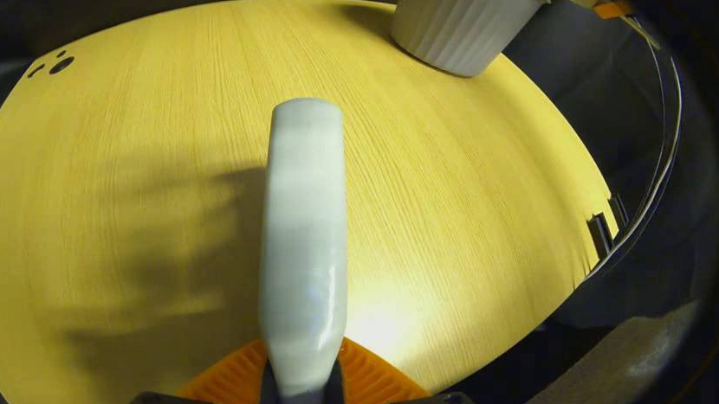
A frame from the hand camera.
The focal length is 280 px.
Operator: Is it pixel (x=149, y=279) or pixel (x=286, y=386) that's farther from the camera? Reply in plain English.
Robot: Pixel (x=149, y=279) is further.
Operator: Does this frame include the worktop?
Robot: Yes.
